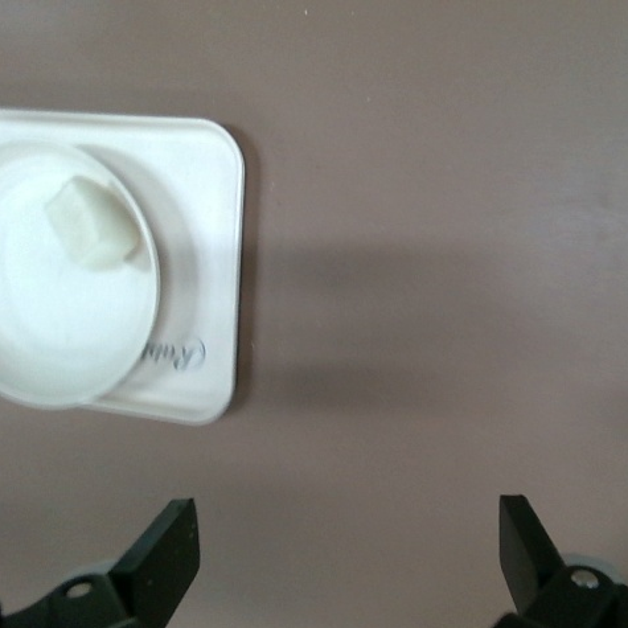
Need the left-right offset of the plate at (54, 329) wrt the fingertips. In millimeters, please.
Left: 250 millimetres.
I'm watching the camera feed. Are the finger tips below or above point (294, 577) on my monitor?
Above.
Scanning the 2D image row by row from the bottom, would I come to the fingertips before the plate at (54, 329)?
Yes.
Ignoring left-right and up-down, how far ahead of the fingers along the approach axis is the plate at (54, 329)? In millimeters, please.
Approximately 251 millimetres.
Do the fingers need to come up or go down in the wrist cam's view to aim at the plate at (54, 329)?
Up.
